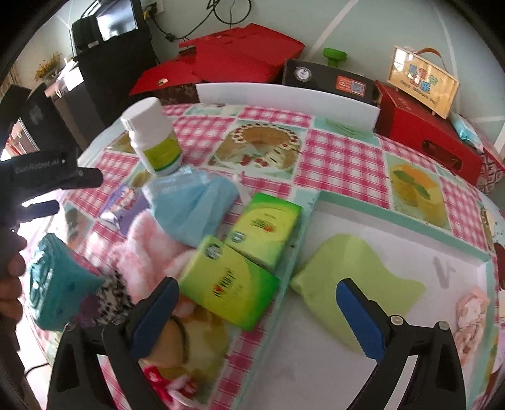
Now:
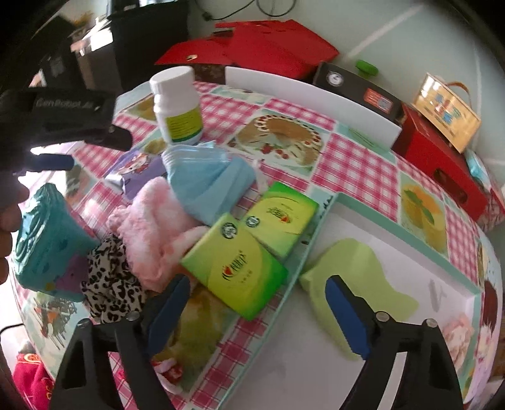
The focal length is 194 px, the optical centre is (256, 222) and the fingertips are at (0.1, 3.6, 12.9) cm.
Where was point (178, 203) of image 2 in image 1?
[165, 233]
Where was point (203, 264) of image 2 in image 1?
[195, 286]
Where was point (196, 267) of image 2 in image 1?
[189, 290]
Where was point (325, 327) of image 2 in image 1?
[325, 326]
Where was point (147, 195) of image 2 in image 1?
[136, 231]
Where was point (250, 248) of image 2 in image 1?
[237, 264]
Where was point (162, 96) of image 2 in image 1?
[136, 132]
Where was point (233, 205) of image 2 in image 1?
[219, 223]
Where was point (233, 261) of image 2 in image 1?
[222, 279]
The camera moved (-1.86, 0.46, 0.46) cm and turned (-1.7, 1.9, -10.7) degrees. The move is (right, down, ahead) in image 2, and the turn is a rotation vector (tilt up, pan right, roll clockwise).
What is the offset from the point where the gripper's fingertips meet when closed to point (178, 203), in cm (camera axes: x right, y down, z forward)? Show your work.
Match in image 1: (165, 233)
Lens distortion: too large to triangulate
Depth by eye ≈ 13.8 cm
Right of the camera ≈ -5.9 cm
Down from the camera ≈ -1.5 cm
Offset = (right, down, depth) - fingertips = (-5.9, -1.5, 13.8) - (0.1, 3.6, 12.9) = (-6.0, -5.1, 0.9) cm
Between the fingers? no
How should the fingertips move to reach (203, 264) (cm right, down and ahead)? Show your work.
Match in image 1: (195, 286)
Lens distortion: too large to triangulate
Depth by eye ≈ 11.3 cm
Right of the camera ≈ -3.2 cm
Down from the camera ≈ 2.6 cm
Offset = (right, down, depth) - fingertips = (-3.2, 2.6, 11.3) - (0.1, 3.6, 12.9) = (-3.3, -1.0, -1.6) cm
Between the fingers? maybe
